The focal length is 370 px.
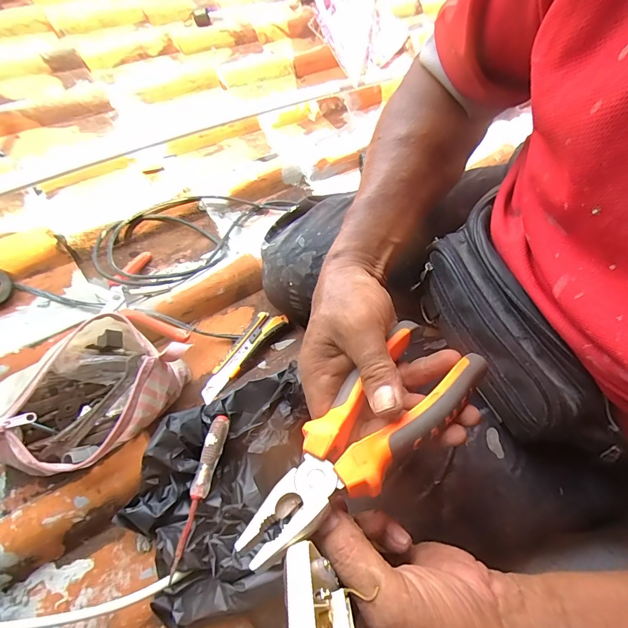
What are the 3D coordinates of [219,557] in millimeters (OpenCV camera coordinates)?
(-87, 225, 341)

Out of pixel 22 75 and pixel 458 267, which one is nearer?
pixel 458 267

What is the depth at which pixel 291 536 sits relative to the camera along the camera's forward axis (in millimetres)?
198

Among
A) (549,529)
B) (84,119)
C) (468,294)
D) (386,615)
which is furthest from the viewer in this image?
(84,119)

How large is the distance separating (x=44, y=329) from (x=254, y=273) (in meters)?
0.292

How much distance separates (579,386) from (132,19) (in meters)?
1.239

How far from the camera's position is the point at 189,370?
0.494m

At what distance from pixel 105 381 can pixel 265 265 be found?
0.241 m

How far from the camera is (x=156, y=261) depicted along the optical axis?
0.598m

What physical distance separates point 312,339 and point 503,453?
0.207 metres

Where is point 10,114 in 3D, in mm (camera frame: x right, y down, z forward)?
(-556, -366, 676)

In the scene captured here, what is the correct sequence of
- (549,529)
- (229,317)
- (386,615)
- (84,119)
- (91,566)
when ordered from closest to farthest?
(386,615) → (549,529) → (91,566) → (229,317) → (84,119)

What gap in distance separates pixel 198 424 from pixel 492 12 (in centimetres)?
45.6

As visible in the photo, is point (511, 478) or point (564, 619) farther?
point (511, 478)

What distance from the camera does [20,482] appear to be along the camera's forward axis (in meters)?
0.408

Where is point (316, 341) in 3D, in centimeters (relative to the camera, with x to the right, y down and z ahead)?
(0.2, 2.0, 26.4)

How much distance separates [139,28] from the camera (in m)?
0.997

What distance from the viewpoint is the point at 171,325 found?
503 mm

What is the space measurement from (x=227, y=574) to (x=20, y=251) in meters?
0.502

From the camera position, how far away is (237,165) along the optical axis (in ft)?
2.447

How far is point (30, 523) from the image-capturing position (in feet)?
1.179

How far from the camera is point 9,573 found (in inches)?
13.93
